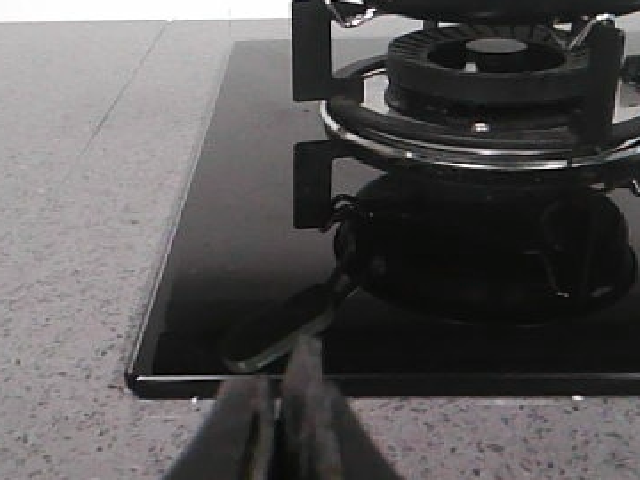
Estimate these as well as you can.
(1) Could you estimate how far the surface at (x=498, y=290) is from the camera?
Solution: 294 mm.
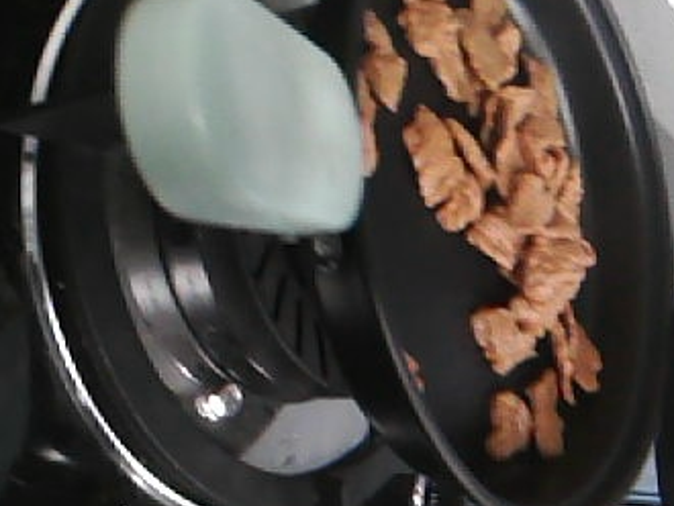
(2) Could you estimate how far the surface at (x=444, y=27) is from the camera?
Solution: 258 mm.
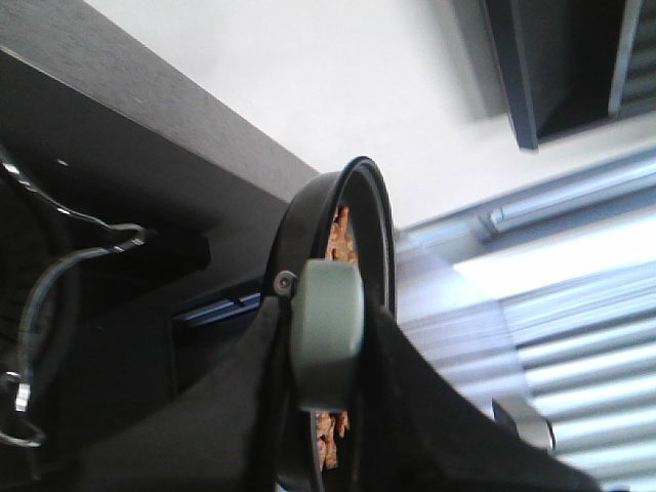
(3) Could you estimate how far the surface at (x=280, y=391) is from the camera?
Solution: 91 mm.
